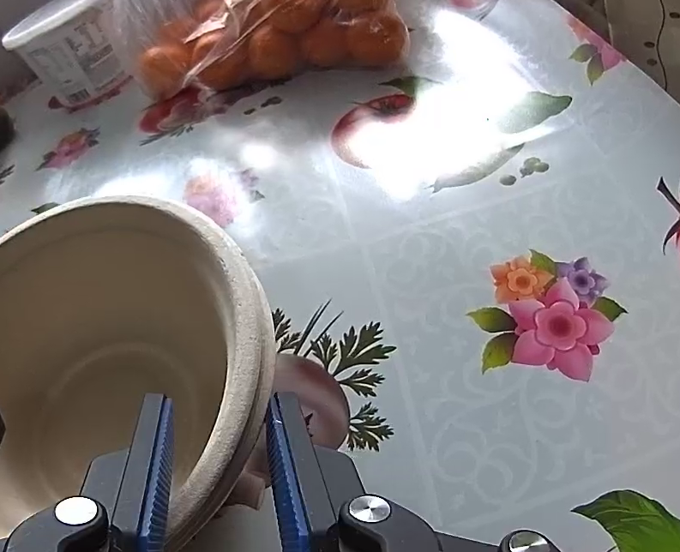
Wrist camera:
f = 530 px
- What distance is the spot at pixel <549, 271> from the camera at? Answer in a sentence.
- In this image, the depth of the spot at pixel <549, 271> is roughly 7.8 inches.
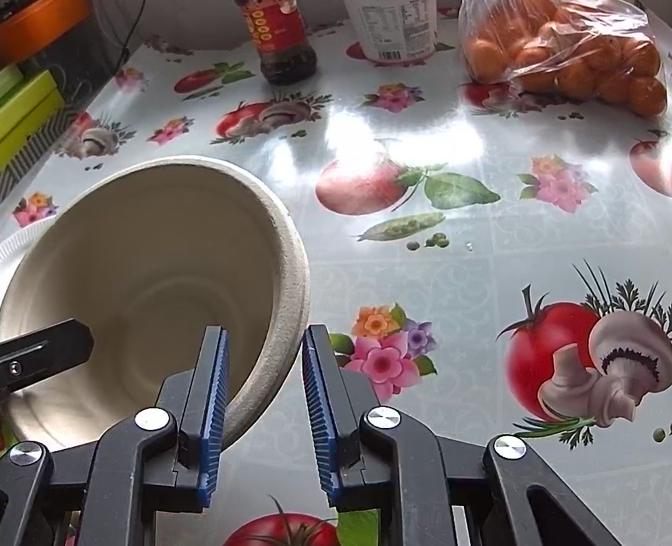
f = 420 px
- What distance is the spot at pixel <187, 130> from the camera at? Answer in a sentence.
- In this image, the depth of the spot at pixel <187, 130> is roughly 16.3 inches.
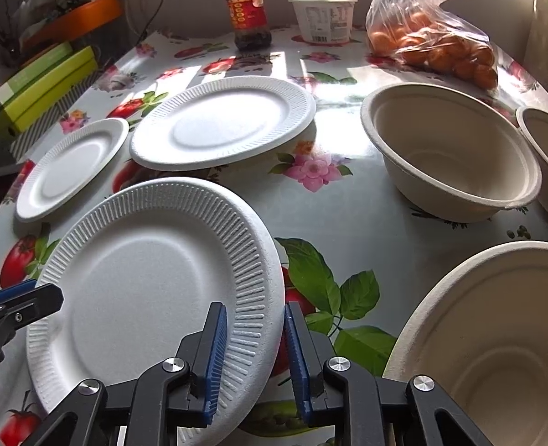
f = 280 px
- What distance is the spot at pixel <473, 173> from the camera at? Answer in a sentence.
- In this image, the depth of the spot at pixel <473, 173> is roughly 7.0 inches.
